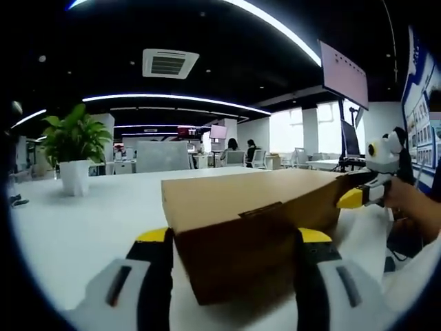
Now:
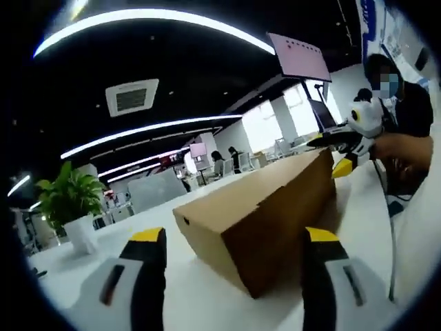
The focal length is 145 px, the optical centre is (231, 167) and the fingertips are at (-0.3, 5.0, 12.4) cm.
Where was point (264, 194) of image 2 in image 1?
[256, 204]
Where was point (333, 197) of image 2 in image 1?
[333, 227]
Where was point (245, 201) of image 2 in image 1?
[233, 202]
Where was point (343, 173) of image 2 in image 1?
[351, 204]
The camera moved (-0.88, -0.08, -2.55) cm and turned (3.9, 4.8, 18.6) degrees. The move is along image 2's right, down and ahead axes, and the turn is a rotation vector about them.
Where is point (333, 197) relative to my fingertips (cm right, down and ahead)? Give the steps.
Match in image 1: (333, 227)
Lens distortion: too large to triangulate
Estimated depth ≈ 23.8 cm
Right of the camera ≈ 20.8 cm
Down from the camera ≈ 6.2 cm
Offset = (right, down, depth) − fingertips = (20.8, 6.2, 23.8) − (-0.3, 5.0, 12.4) = (21.1, 1.2, 11.4) cm
Is that point where the fingertips would close? no
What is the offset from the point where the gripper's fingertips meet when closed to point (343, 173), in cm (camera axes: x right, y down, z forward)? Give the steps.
Match in image 1: (351, 204)
Lens distortion: too large to triangulate
Estimated depth ≈ 19.9 cm
Right of the camera ≈ 19.7 cm
Down from the camera ≈ 1.1 cm
Offset = (right, down, depth) − fingertips = (19.7, 1.1, 19.9) − (-0.3, 5.0, 12.4) = (20.0, -3.9, 7.5) cm
Is that point where the fingertips would close? no
